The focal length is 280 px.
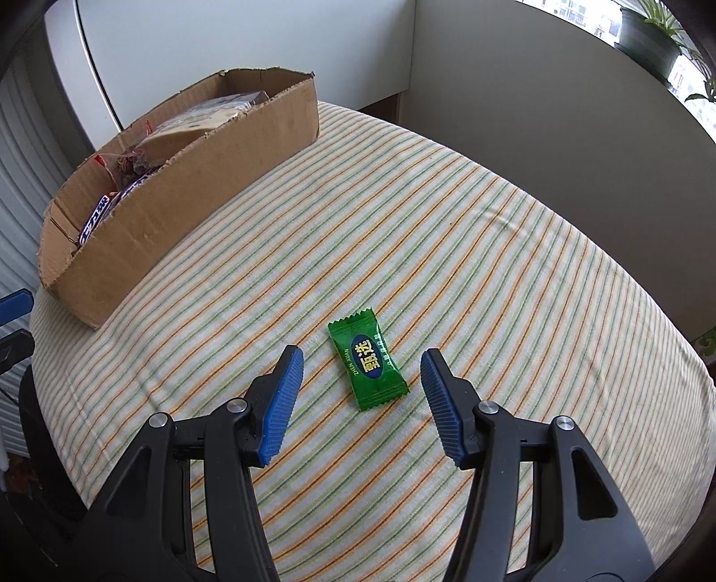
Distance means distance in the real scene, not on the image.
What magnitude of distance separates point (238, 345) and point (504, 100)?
64.2cm

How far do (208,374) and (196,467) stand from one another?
1.98 inches

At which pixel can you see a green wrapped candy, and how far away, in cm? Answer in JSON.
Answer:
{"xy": [368, 364], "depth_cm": 11.9}

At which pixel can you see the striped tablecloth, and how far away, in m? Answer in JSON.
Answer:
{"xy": [448, 251], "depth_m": 0.155}

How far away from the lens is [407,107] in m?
0.619

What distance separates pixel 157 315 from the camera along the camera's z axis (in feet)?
0.441

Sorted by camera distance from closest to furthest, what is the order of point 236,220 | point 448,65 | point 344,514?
point 344,514, point 236,220, point 448,65

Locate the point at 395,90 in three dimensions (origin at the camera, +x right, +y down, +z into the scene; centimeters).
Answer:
(8.6, -46.5, 54.7)

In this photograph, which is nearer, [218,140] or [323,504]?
[323,504]

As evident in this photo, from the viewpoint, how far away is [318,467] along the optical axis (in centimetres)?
10.0

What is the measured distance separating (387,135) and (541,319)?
0.189 meters

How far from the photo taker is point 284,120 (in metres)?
0.172

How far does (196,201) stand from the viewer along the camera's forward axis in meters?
0.156

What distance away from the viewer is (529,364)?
0.394ft

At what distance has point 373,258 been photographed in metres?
0.154

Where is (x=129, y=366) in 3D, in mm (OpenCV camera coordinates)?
(-140, 51, 118)

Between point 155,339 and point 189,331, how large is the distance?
0.084 ft

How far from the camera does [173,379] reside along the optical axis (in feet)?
0.380

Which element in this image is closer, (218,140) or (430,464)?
(430,464)
